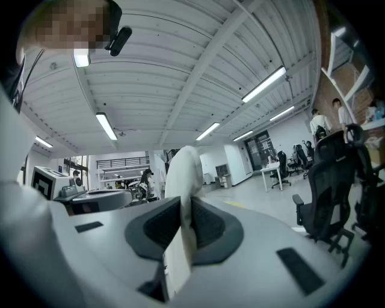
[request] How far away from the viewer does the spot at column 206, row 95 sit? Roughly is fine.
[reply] about 2.0 meters
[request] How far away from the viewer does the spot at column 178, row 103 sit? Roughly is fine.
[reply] about 2.0 meters
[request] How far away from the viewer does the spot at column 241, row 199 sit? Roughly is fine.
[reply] about 2.5 meters
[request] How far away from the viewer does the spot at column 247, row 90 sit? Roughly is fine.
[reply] about 1.9 meters
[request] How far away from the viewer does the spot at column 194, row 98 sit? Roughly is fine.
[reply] about 2.0 meters
